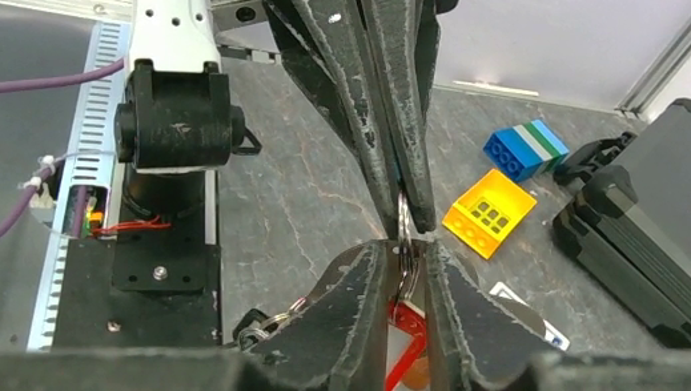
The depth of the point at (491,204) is 25.0 in.
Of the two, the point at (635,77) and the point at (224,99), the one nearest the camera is the point at (224,99).
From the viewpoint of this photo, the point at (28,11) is 25.7 in away.
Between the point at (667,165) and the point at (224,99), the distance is 19.9 in.
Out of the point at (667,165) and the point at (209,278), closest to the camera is the point at (209,278).
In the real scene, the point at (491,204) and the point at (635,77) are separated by 19.4 in, point to point.
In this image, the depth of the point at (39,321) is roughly 17.3 in.
